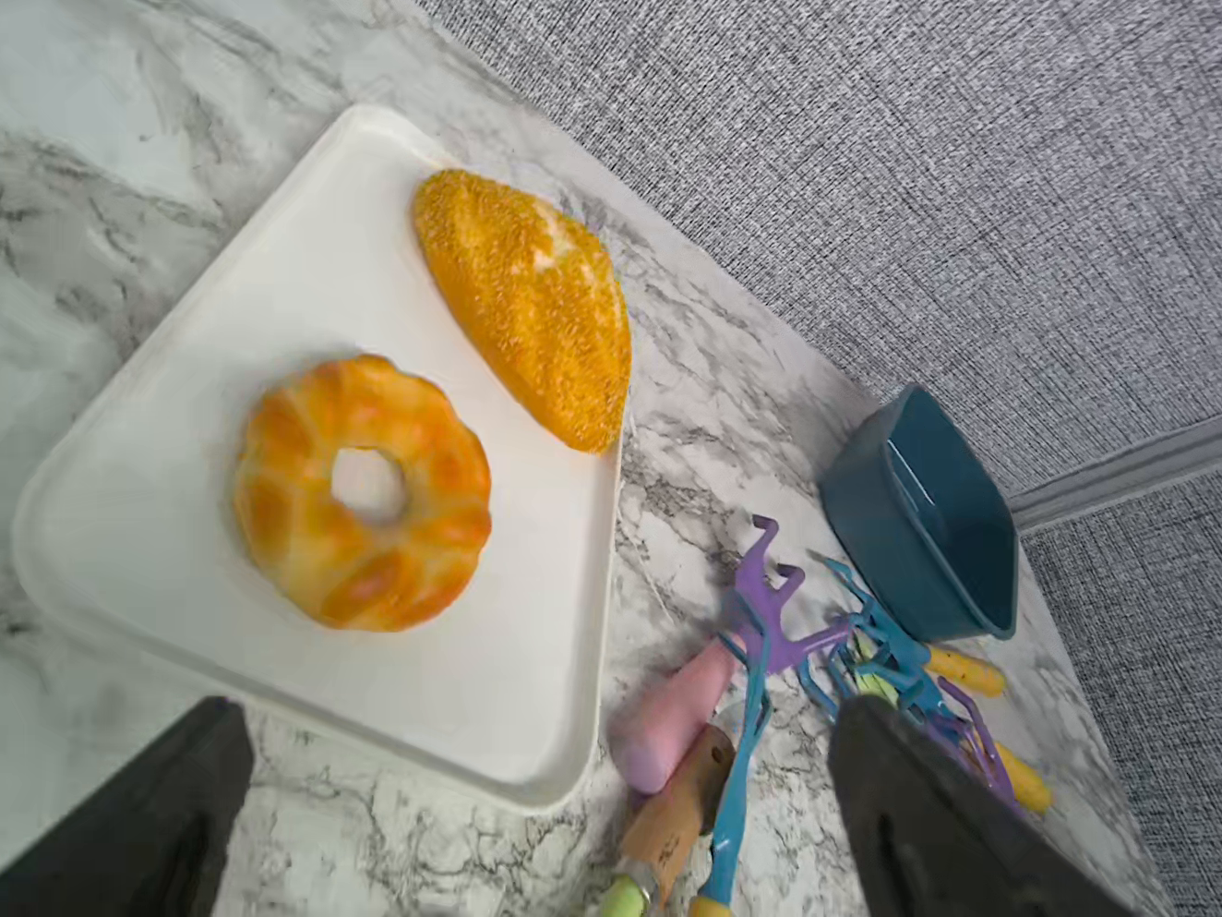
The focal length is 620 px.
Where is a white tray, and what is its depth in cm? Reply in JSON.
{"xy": [470, 695], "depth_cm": 24.3}
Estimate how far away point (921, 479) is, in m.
0.575
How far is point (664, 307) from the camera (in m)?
0.502
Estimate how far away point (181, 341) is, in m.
0.237
